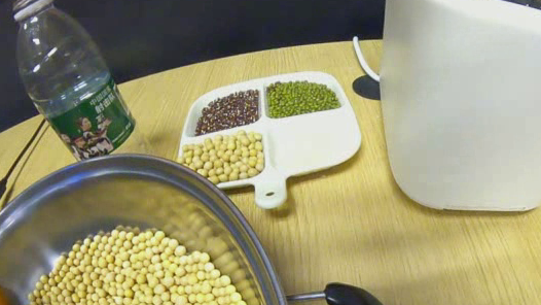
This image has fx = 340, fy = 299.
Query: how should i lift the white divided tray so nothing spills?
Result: keep it level and move slowly
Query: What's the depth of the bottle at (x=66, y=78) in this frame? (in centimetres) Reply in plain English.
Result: The camera is 19.6 centimeters from the bottle at (x=66, y=78).
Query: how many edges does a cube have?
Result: a cube has 12 edges.
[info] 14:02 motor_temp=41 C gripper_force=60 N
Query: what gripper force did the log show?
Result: the log showed a gripper force of 60 N.
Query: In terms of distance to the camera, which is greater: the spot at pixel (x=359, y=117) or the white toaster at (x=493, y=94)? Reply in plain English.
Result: It would be the spot at pixel (x=359, y=117).
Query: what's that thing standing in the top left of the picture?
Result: a clear plastic bottle with a green label
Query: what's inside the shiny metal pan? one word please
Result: beans
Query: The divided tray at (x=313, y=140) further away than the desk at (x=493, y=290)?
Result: yes
